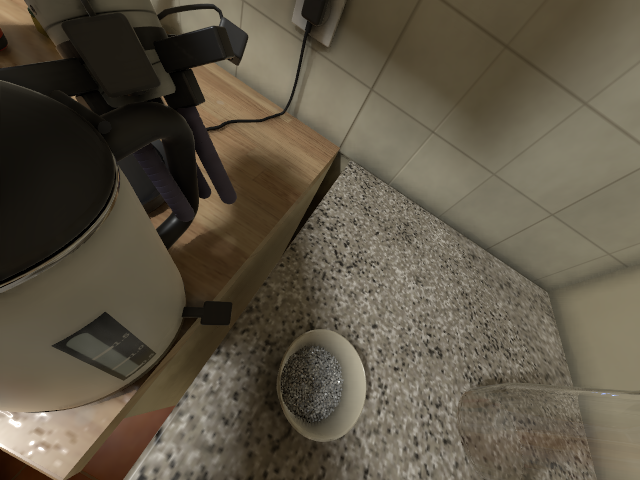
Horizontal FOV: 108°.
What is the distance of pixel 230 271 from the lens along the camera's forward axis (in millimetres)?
312

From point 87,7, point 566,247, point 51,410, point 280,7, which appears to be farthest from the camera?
point 566,247

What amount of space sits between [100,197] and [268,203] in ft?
0.98

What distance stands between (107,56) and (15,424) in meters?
0.28

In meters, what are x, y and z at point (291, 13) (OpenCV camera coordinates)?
(-0.053, -0.420, 0.436)

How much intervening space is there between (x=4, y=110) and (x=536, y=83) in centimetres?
58.0

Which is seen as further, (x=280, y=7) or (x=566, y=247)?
(x=566, y=247)

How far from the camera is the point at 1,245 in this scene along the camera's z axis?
80 millimetres

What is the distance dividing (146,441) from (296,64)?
124.4 cm

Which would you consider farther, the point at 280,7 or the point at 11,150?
the point at 280,7

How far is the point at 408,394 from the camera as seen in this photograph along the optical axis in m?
0.32

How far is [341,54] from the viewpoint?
0.45m

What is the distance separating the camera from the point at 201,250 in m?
0.31

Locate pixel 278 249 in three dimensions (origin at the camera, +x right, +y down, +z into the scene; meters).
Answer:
(-0.121, 0.028, 0.685)

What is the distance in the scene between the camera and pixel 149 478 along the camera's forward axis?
19.6cm

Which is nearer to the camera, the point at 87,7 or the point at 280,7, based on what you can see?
the point at 87,7

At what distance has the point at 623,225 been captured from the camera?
1.471ft

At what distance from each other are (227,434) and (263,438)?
0.04 m

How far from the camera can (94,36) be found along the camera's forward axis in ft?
0.43

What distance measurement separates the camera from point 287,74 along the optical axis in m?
0.51

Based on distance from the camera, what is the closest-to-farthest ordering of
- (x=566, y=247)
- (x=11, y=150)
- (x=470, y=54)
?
(x=11, y=150), (x=470, y=54), (x=566, y=247)

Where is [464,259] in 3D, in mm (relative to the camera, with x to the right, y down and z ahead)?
(325, 44, 528)

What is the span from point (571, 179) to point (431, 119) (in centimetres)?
27.6
